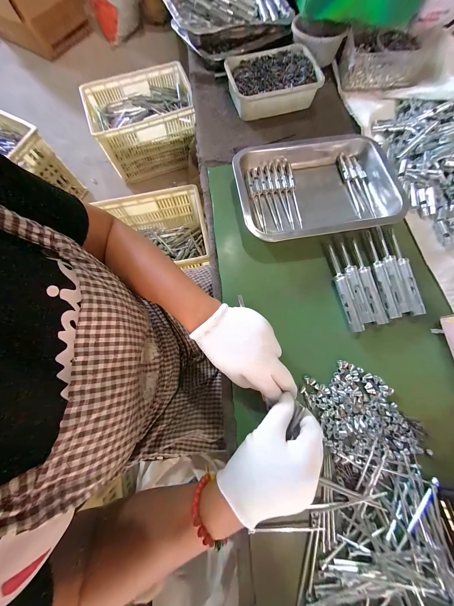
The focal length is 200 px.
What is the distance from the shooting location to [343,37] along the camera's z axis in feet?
1.34

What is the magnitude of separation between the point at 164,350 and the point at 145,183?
1.06 metres

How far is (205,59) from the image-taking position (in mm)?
431

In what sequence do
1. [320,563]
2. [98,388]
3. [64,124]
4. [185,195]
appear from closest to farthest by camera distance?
[98,388] → [320,563] → [185,195] → [64,124]

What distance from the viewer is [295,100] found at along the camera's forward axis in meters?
0.40

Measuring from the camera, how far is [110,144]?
85.0 centimetres

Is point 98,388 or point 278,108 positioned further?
point 278,108

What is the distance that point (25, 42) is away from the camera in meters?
1.15

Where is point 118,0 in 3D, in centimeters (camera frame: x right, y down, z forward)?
(-60.5, -168.2, 111.7)

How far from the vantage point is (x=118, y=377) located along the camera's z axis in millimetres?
203

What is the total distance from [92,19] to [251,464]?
1979 millimetres

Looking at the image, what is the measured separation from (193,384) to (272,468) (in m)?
0.26

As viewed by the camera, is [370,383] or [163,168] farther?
[163,168]

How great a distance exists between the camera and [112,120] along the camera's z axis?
934 mm

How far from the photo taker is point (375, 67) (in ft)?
1.29

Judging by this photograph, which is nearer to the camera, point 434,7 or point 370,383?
point 370,383

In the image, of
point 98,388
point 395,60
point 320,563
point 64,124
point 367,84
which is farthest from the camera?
point 64,124

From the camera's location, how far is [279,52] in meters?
0.40

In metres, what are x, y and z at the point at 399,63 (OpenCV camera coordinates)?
(0.330, -0.456, 0.384)

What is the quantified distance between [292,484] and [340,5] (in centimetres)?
83.2

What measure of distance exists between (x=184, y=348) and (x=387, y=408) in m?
0.37

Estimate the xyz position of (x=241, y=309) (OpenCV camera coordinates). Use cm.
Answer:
(1.9, 0.9, 26.4)

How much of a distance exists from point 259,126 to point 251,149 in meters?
0.14
